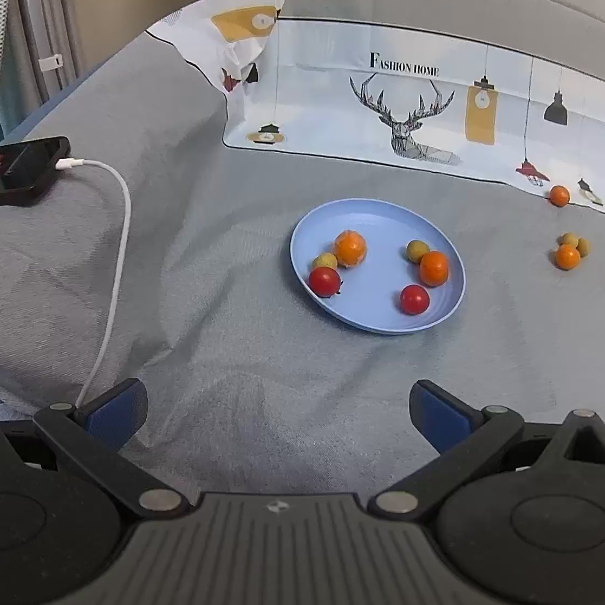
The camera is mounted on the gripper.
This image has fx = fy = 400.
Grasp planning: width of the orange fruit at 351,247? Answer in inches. Approx. 1.4in.
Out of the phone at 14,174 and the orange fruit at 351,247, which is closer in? The phone.
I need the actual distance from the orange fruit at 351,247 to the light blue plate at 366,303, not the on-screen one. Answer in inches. Approx. 2.4in.
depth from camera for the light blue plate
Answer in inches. Approx. 16.1in.
